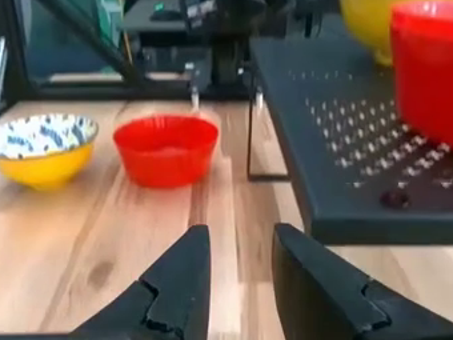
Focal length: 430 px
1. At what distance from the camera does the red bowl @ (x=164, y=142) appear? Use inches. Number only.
21.5
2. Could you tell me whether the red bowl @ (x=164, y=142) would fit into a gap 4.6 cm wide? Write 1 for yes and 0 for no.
0
